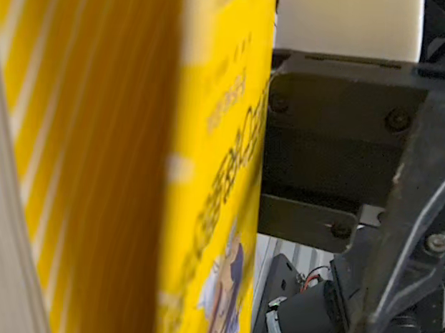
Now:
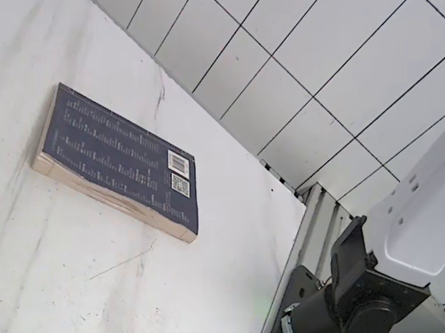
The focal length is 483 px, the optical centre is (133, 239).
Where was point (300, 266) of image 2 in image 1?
[279, 254]
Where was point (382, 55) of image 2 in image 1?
hidden
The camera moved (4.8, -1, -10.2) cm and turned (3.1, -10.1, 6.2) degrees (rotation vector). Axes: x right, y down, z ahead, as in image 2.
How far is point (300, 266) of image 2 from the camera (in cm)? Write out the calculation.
Match in image 1: (279, 254)
Lens distortion: small
Without the rotation = (279, 254) rotated by (-3.1, 10.1, -6.2) degrees = (381, 260)
Disparity in x = 381 − 300 = 81 px
Pixels from centre = 381 − 133 = 248 px
Depth = (focal length × move right − pixels from centre × move ahead) / disparity = (483 × 4.8 − 248 × (-10.2)) / 81 = (2318.4 − (-2529.6)) / 81 = 4848 / 81 = 59.9 cm
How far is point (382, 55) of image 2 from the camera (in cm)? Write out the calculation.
Match in image 1: hidden, so can't triangulate
Estimated depth ≈ 62.9 cm
